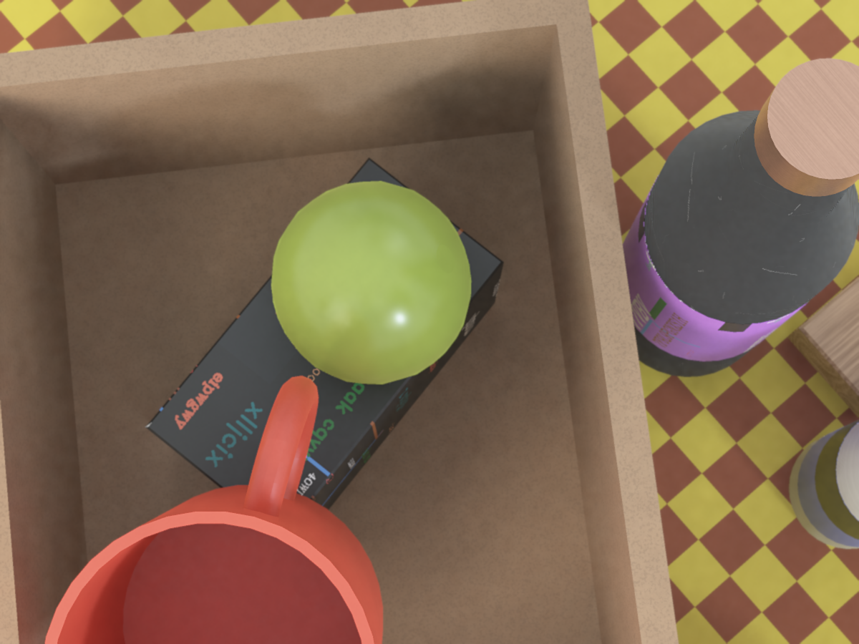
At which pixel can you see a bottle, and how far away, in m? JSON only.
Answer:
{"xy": [746, 222], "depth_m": 0.470}

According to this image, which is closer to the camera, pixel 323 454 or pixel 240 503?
pixel 240 503

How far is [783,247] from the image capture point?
1.558 feet

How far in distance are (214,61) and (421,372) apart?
0.408 feet

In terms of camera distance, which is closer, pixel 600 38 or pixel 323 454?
pixel 323 454

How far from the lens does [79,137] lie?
1.950 feet

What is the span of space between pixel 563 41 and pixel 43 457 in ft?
0.70

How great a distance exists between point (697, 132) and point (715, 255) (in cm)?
4.1

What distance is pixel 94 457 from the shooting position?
0.63 meters

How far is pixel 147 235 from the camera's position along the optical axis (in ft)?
2.12

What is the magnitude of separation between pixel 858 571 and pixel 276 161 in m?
0.26

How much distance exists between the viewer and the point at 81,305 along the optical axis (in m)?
0.64

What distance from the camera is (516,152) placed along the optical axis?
0.65 m

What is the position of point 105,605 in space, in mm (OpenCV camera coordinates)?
(-94, 82, 508)

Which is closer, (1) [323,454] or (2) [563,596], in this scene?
(1) [323,454]

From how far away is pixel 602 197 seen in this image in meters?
0.53

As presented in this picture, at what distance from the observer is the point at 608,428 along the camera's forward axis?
1.723ft

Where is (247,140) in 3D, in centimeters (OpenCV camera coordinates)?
(-6.5, -6.5, 62.2)
